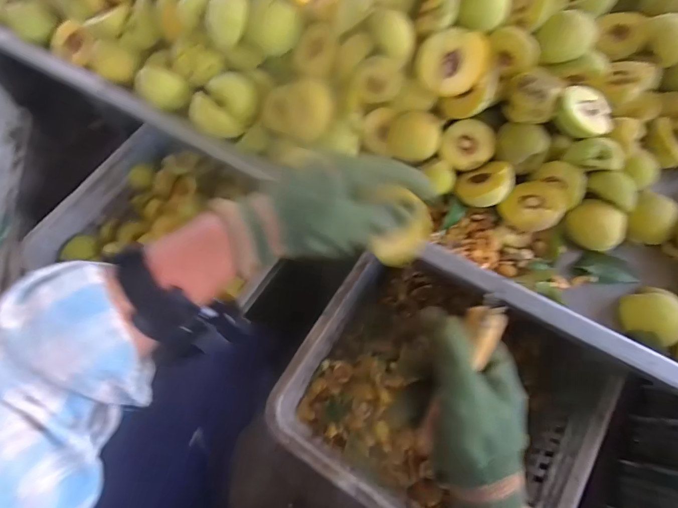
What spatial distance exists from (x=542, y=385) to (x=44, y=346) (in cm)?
65.5

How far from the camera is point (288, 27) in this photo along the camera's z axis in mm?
398

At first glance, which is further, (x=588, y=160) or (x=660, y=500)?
(x=660, y=500)

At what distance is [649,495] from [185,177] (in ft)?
2.872

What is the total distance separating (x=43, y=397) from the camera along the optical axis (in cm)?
21.1

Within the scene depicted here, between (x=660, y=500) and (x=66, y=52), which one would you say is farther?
(x=660, y=500)

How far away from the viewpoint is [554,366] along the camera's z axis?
1.946 feet

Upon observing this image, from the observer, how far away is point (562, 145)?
1.358 ft

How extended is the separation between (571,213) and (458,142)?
0.145m

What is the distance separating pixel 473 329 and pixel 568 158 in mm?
252

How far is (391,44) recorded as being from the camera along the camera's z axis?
0.372m

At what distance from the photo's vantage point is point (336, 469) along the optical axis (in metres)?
0.451

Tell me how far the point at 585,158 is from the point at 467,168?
0.379 feet

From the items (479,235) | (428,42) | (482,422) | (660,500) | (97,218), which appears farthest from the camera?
(97,218)

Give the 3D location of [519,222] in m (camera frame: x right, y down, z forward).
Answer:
(0.191, -0.033, 0.398)

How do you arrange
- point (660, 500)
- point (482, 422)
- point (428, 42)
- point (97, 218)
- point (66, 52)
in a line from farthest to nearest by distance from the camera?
point (97, 218)
point (660, 500)
point (66, 52)
point (428, 42)
point (482, 422)

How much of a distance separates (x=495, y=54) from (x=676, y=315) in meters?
0.317

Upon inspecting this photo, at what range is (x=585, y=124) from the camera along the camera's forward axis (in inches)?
15.25

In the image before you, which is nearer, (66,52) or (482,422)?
(482,422)

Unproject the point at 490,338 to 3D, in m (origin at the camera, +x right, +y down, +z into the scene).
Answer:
(0.112, 0.062, 0.278)

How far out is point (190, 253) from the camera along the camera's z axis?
0.244m

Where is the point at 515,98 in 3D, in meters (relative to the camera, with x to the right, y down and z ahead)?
(0.187, -0.165, 0.399)

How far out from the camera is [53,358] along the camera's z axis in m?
0.208
